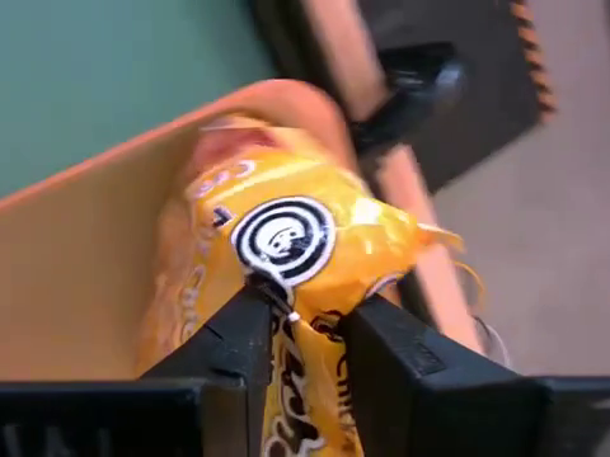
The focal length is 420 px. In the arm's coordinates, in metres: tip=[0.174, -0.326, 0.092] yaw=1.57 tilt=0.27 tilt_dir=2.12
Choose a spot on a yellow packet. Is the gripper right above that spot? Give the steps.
Yellow packet: pixel (287, 274)
Spot straight below the gripper: (249, 227)
Gap right in the picture ≈ -0.011 m (as if seen from straight overhead; perspective puts the point's pixel right of the landing spot)
Gap up in the picture ≈ 0.013 m (as if seen from straight overhead; perspective puts the point's pixel below the landing spot)
Picture right, in the arm's axes = (cos(yaw), sin(yaw)) = (cos(1.57), sin(1.57)) = (0.001, 1.000)
Picture up, in the arm's axes = (-sin(yaw), cos(yaw)) = (-1.000, 0.001)
Move = gap right × picture right + gap up × picture up = -0.011 × (0.001, 1.000) + 0.013 × (-1.000, 0.001) = (-0.013, -0.011) m
Goal = tip + move = (0.174, -0.326) + (-0.013, -0.011) = (0.161, -0.337) m
Distance to move = √((-0.013)² + (-0.011)²) = 0.017 m
Lined up (within 0.02 m)? 0.017 < 0.02, so yes
